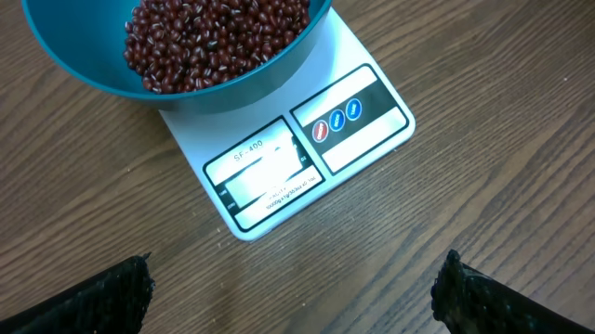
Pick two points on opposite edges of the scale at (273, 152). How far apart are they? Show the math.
True size ≈ 15.1 cm
Edge pixels: (199, 180), (380, 70)
Size in pixels = sqrt((380 - 199)^2 + (180 - 70)^2) = 212 px
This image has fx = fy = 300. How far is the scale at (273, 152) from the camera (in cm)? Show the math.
Distance = focal length * true size / size in pixels = 300 * 15.1 / 212 = 21.4 cm
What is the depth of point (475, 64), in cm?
23.6
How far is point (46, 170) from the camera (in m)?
0.24
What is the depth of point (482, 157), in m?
0.22
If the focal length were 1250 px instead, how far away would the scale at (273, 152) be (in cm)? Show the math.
Distance = focal length * true size / size in pixels = 1250 * 15.1 / 212 = 89.0 cm
